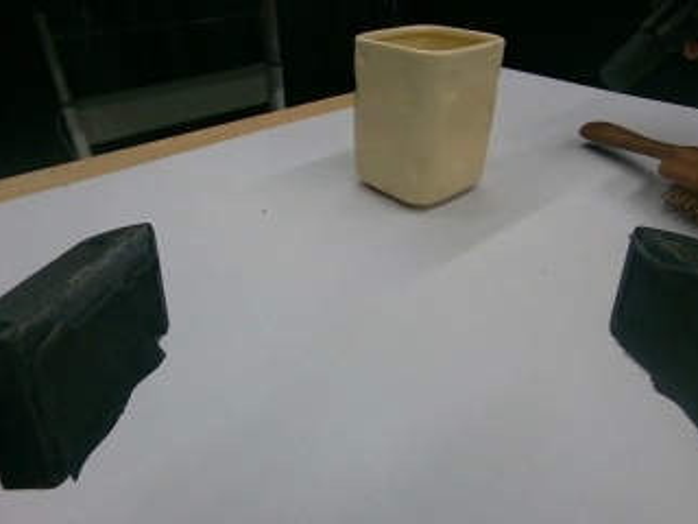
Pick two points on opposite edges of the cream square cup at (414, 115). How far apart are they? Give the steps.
Physical size: about 10.0 cm
Opposite edges: (354, 115), (494, 115)
Size in pixels = 494 - 354 = 140 px
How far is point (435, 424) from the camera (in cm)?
20.0
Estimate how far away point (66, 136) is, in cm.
148.2
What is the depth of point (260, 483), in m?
0.177
